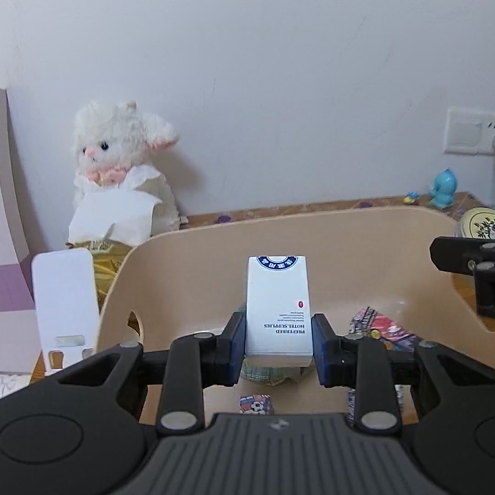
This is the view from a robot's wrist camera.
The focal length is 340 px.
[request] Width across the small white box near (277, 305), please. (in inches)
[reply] Around 1.1 in
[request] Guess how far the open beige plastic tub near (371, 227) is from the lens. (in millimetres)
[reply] Around 329 mm
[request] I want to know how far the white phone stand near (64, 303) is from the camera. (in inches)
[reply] Around 10.0 in
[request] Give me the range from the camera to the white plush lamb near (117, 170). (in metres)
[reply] Around 0.409 m
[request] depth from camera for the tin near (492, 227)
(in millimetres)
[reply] Around 156 mm
